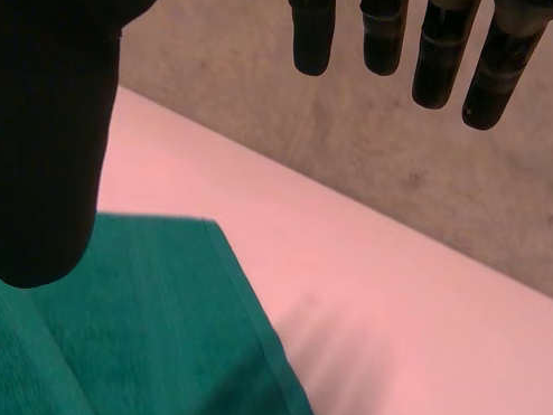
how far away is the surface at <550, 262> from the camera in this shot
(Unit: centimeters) The depth of the surface at <550, 262> is 62.6 cm.
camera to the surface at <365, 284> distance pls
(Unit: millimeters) In camera coordinates, the surface at <365, 284> has a depth of 469 mm.
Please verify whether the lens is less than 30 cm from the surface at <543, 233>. No
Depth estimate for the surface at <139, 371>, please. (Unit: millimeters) In this image, the depth of the surface at <139, 371> is roughly 272 mm.
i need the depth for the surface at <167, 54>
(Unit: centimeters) The camera is separated from the surface at <167, 54> by 82.6 cm.
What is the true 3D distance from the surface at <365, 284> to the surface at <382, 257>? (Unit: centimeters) In the real scene, the surface at <365, 284> and the surface at <382, 257> are separated by 9.4 cm, point to point.
